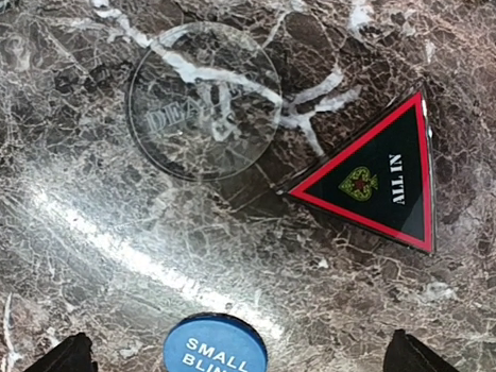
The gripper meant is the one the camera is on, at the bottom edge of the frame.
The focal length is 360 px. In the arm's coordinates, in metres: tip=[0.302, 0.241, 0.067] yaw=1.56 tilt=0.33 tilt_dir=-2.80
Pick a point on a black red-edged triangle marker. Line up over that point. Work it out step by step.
Black red-edged triangle marker: at (374, 185)
Going straight down, the gripper lands at: (256, 283)
Gap right in the picture ~ 0.044 m
Gap up in the picture ~ 0.043 m
Picture right, in the arm's axes = (cos(yaw), sin(yaw)) = (cos(1.56), sin(1.56)) = (0.011, 1.000)
Picture up, in the arm's axes = (-sin(yaw), cos(yaw)) = (-1.000, 0.011)
Move = gap right * picture right + gap up * picture up = 0.044 * (0.011, 1.000) + 0.043 * (-1.000, 0.011) = (-0.043, 0.044) m
Target = tip + move = (0.302, 0.241) + (-0.043, 0.044) = (0.259, 0.285) m
Distance to move = sqrt((-0.043)**2 + 0.044**2) = 0.062 m
Lined up to begin with (within 0.02 m)? 0.062 >= 0.02, so no
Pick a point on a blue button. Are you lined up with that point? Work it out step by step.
Blue button: at (214, 353)
Going straight down, the gripper lands at: (256, 283)
Gap right in the picture ~ -0.019 m
Gap up in the picture ~ -0.035 m
Picture right, in the arm's axes = (cos(yaw), sin(yaw)) = (cos(1.56), sin(1.56)) = (0.011, 1.000)
Picture up, in the arm's axes = (-sin(yaw), cos(yaw)) = (-1.000, 0.011)
Move = gap right * picture right + gap up * picture up = -0.019 * (0.011, 1.000) + (-0.035) * (-1.000, 0.011) = (0.035, -0.019) m
Target = tip + move = (0.302, 0.241) + (0.035, -0.019) = (0.337, 0.222) m
Distance to move = sqrt(0.035**2 + (-0.019)**2) = 0.040 m
Lined up (within 0.02 m)? 0.040 >= 0.02, so no
